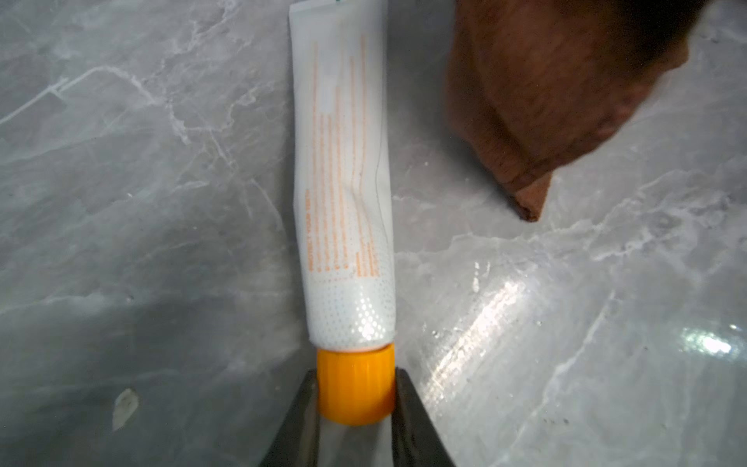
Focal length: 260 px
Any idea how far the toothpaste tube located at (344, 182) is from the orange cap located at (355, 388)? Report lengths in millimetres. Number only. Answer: 69
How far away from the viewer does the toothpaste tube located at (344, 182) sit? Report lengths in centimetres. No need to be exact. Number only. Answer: 10
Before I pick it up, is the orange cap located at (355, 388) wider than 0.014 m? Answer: Yes.
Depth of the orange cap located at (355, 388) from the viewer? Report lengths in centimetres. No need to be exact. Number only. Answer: 8
